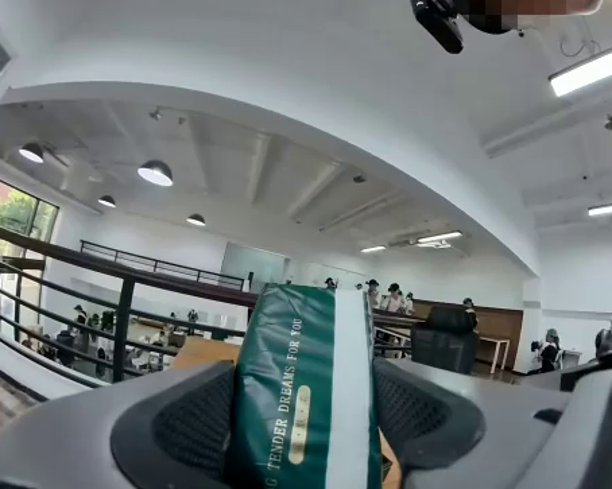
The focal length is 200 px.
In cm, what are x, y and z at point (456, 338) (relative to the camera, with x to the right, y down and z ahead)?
(102.8, 61.8, 111.2)

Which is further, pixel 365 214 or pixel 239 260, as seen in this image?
pixel 239 260

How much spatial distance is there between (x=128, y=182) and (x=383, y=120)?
277.25 inches

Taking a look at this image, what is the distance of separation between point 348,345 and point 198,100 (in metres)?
1.65

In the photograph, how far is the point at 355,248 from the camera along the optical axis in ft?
23.91

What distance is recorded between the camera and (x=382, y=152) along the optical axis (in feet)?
4.90

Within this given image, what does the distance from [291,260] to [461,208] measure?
5.35 m

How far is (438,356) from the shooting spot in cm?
110.2

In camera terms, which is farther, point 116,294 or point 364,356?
point 116,294

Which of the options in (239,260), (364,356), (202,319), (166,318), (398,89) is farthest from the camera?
(239,260)

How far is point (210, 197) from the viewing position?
19.754ft

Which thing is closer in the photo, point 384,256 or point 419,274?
point 419,274

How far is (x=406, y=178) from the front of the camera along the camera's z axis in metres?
1.61

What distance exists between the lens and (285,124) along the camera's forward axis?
4.338 feet

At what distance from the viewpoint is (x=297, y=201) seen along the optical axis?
6.07m

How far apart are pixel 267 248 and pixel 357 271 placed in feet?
10.75

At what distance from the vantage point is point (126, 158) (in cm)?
417.8

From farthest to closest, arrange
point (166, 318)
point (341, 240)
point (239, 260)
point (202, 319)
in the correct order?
point (341, 240)
point (239, 260)
point (202, 319)
point (166, 318)

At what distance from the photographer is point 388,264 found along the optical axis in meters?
6.40

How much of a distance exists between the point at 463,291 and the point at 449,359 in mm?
4395

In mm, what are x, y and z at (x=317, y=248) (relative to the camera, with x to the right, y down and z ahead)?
(393, 136, 6991)

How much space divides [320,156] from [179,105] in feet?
10.18

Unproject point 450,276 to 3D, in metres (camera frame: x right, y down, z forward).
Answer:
(3.813, 0.782, 4.669)
